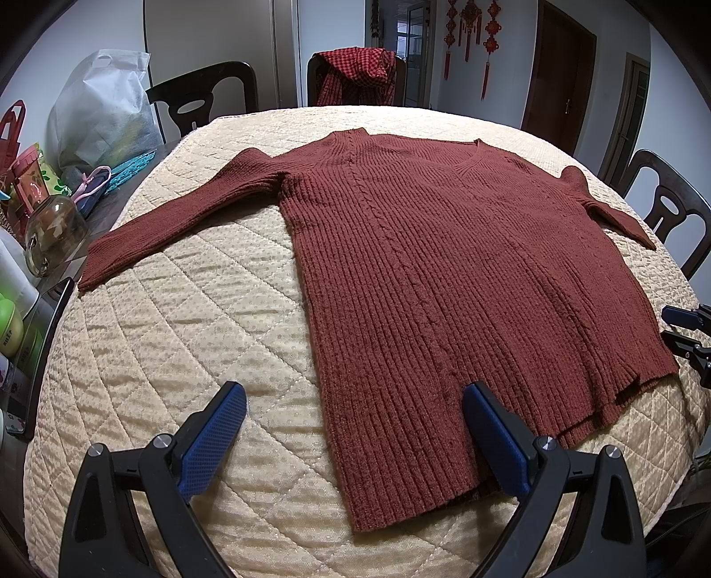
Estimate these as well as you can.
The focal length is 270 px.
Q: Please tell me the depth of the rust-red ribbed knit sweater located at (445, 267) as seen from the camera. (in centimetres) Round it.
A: 16
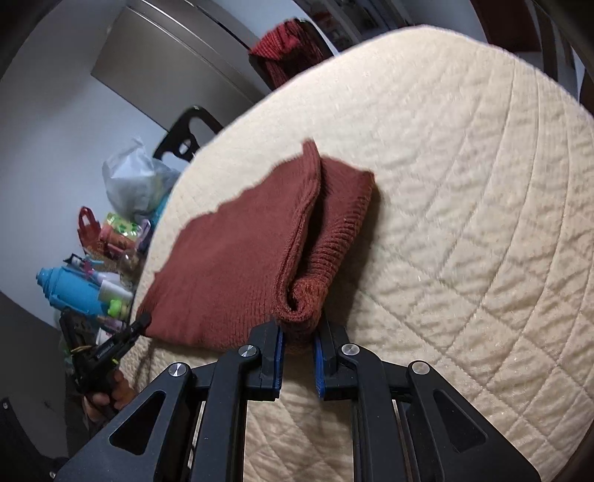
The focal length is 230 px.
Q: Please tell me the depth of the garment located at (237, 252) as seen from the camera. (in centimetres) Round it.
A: 21
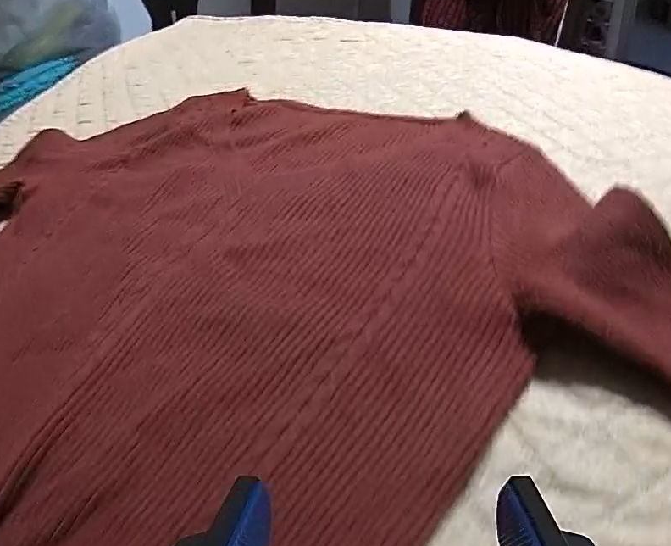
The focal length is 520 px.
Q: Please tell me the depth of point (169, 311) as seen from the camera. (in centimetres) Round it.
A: 23
